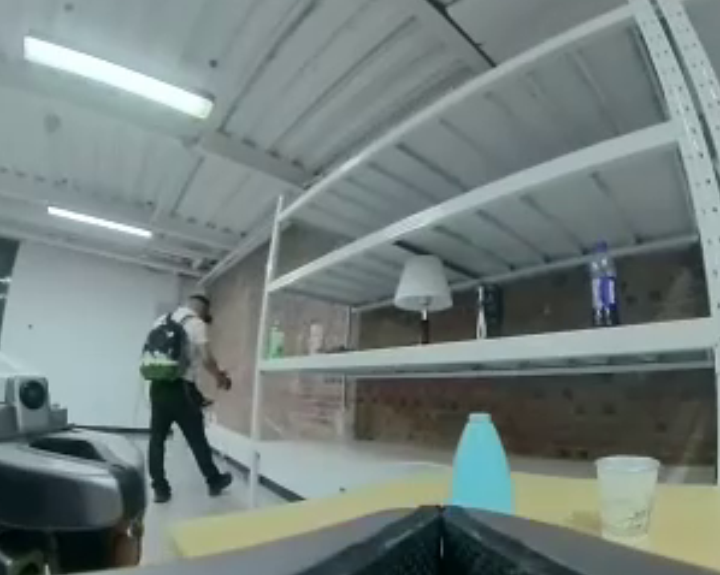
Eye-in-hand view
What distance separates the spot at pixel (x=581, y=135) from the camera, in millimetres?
roughly 1153 millimetres
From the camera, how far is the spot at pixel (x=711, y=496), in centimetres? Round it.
roughly 33 centimetres
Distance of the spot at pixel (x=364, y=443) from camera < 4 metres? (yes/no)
yes
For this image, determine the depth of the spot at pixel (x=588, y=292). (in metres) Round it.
roughly 1.21 metres
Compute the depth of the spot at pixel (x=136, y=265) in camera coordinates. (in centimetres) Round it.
roughly 587 centimetres
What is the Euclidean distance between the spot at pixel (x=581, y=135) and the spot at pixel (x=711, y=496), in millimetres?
roughly 1254 millimetres
